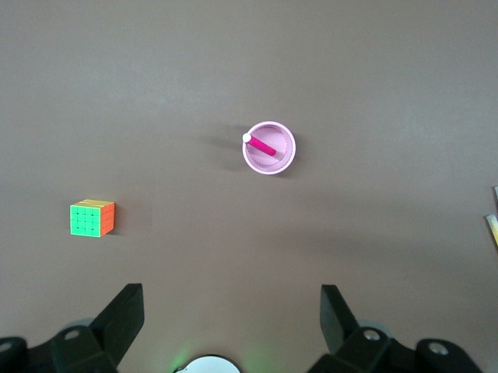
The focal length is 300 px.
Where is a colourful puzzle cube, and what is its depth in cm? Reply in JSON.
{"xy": [92, 215], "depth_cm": 57.7}
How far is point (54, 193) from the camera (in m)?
0.632
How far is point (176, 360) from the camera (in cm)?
69.6
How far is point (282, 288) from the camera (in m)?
0.660
